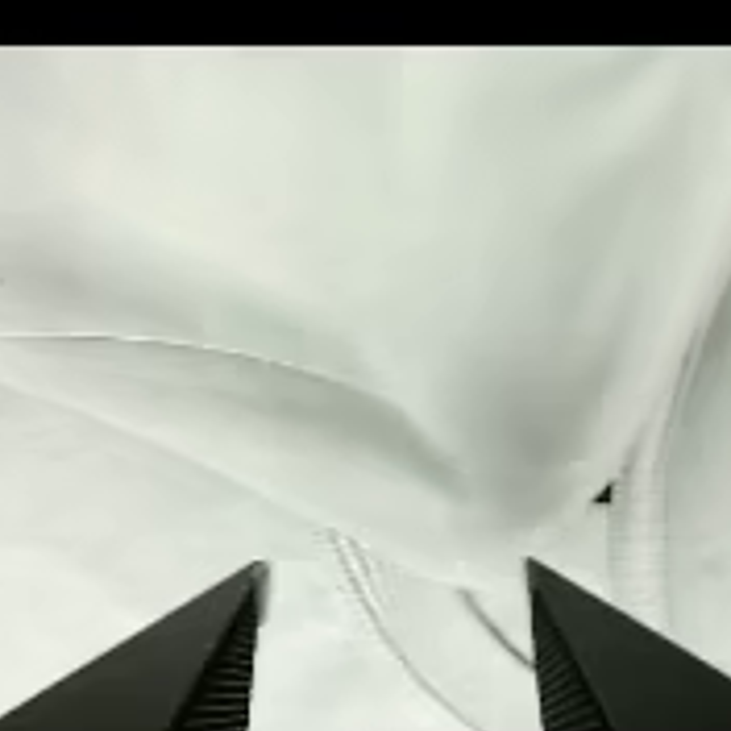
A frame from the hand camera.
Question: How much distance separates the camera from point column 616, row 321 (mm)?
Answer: Approximately 209 millimetres

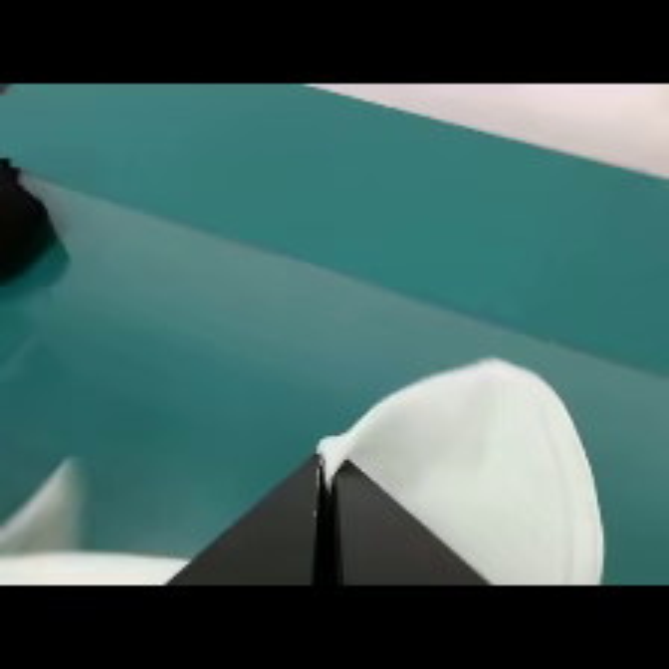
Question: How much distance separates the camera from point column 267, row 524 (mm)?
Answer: Approximately 126 millimetres

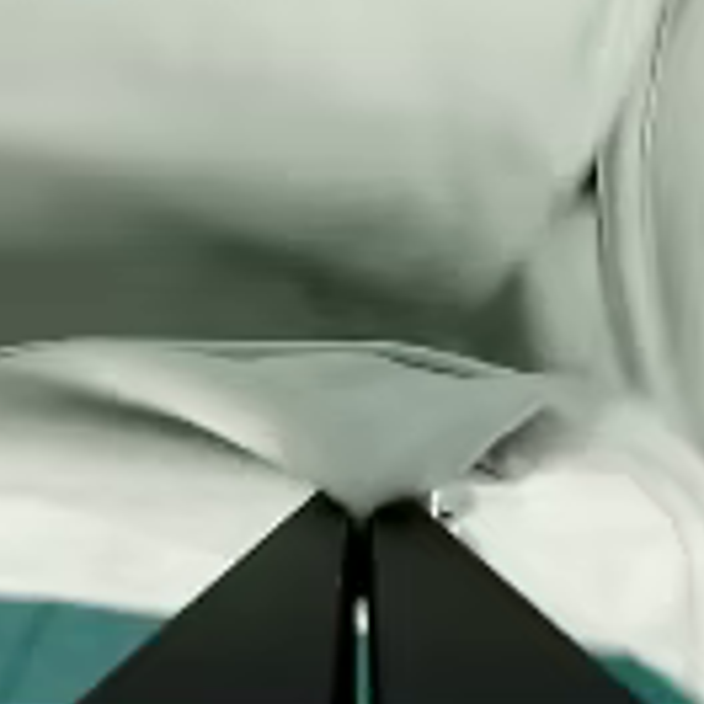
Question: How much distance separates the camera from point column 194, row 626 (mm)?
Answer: Approximately 121 millimetres

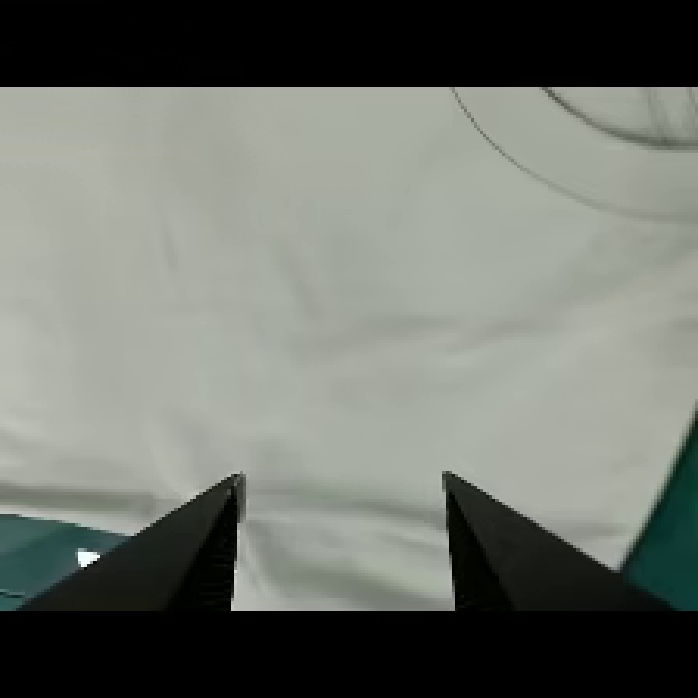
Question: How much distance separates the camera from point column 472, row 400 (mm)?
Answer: Approximately 287 millimetres

